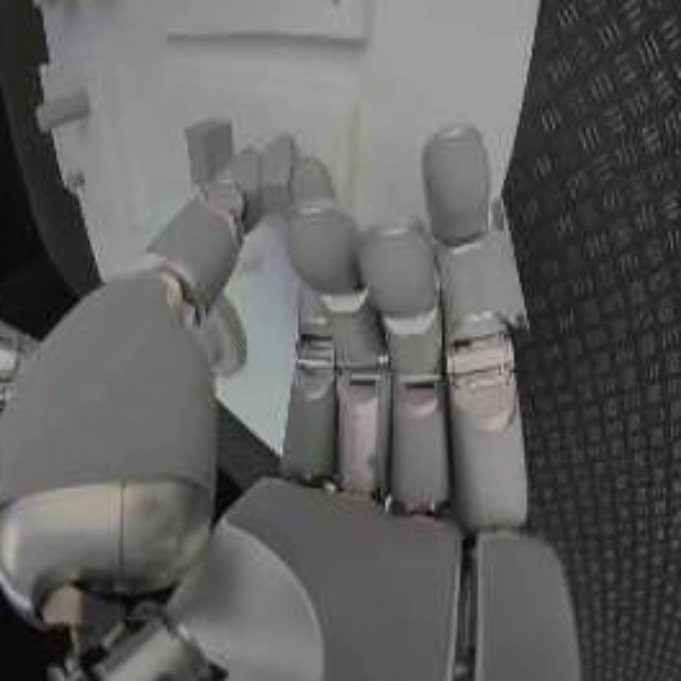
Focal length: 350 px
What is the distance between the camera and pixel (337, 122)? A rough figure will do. 110mm
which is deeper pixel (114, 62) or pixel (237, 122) pixel (114, 62)
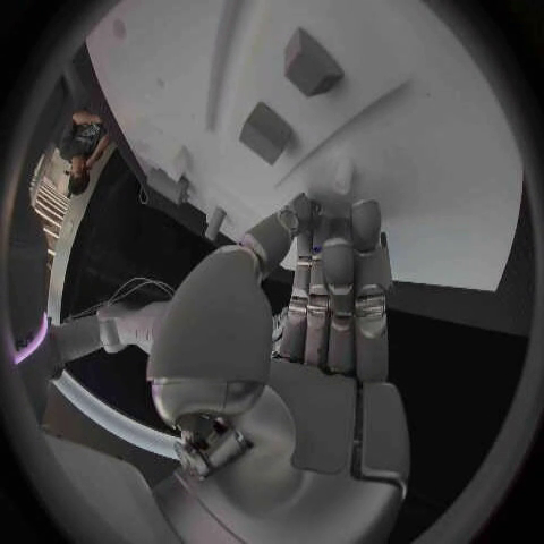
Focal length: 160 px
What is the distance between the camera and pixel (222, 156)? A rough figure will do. 120mm
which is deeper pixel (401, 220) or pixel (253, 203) pixel (253, 203)
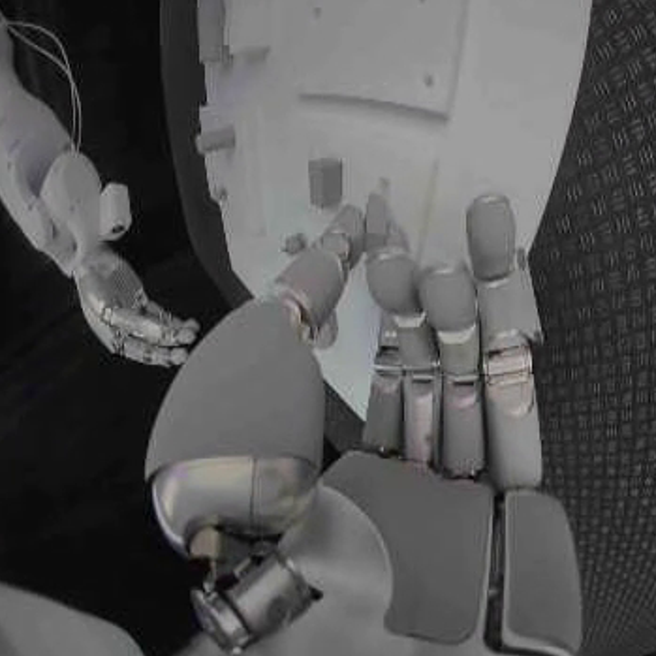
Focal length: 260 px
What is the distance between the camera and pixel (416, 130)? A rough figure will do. 107mm
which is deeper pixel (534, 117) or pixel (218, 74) pixel (218, 74)
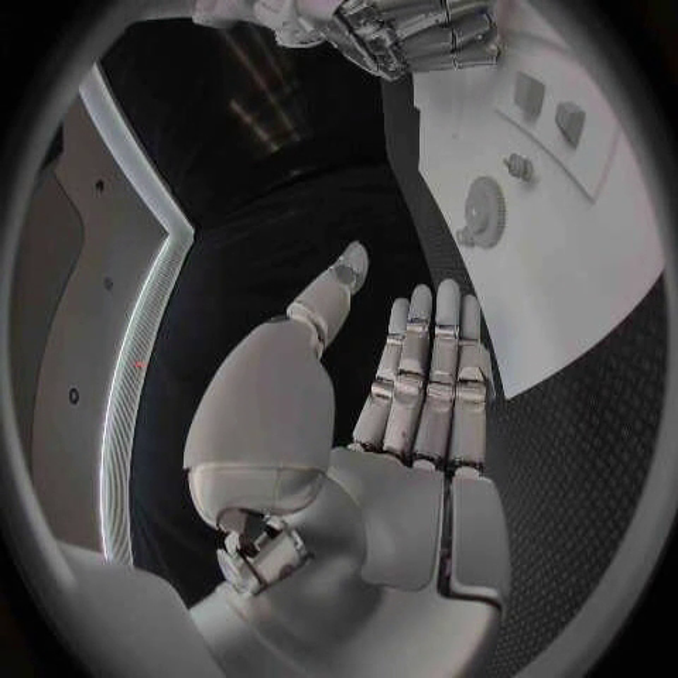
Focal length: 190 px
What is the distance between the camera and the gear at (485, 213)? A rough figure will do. 144mm
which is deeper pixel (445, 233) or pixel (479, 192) pixel (445, 233)
